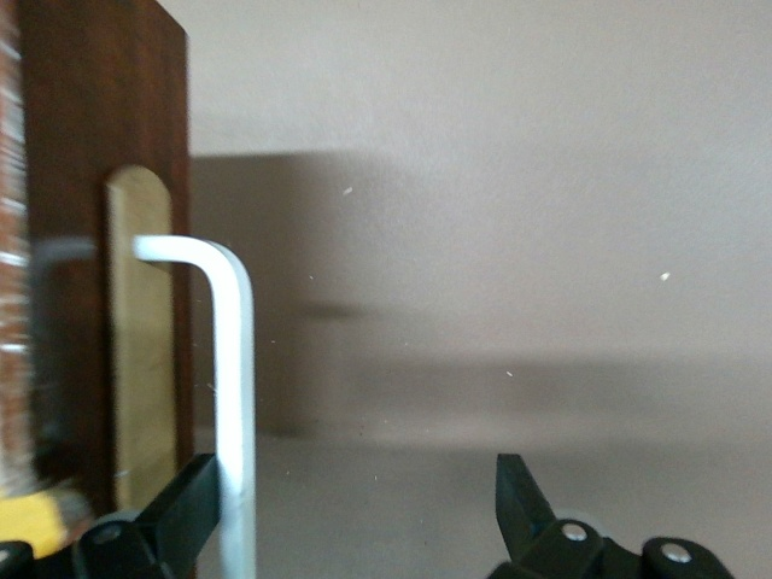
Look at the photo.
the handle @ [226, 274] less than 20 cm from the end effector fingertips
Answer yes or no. Yes.
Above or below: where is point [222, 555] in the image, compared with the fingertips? Below.
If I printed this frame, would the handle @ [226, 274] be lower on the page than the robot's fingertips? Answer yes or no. No.
